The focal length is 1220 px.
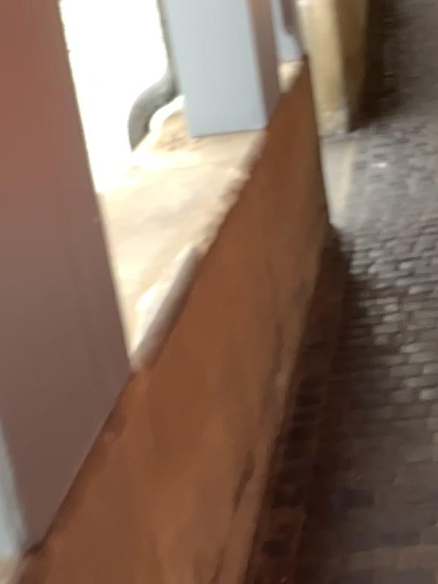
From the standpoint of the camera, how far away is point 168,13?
3742 millimetres

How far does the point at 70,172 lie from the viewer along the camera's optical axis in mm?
1907

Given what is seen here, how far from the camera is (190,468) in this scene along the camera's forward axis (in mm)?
2407

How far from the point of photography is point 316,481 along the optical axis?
124 inches

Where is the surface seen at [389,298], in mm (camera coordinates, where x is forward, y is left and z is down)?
(4236, -594, 22)

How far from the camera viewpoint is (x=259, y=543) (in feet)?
9.41

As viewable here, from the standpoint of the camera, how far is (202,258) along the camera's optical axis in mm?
2744

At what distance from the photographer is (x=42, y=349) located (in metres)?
1.71

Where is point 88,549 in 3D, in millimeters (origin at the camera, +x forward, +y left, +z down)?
(1785, 190, 373)

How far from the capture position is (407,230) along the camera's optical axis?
15.9ft

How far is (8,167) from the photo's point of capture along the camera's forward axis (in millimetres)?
1622
